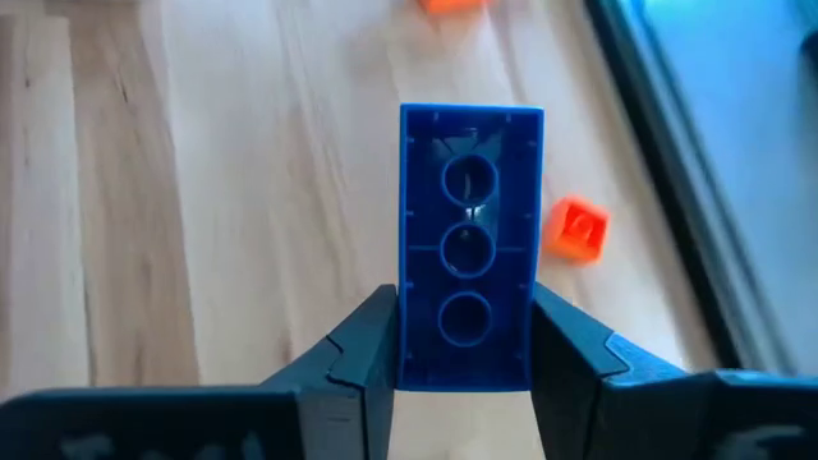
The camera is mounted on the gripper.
The small orange one-stud block seen at 575,230 is approximately 3.7 cm in width.
A grasp on the blue block seen at 469,145 requires a jaw opening of about 3.1 cm.
At full length, the blue block seen at 469,145 measures close to 6.3 cm.
Between the blue block seen at 469,145 and the small orange one-stud block seen at 575,230, the distance is 19.0 cm.
Between the blue block seen at 469,145 and the small orange one-stud block seen at 575,230, the object deeper in the scene is the small orange one-stud block.
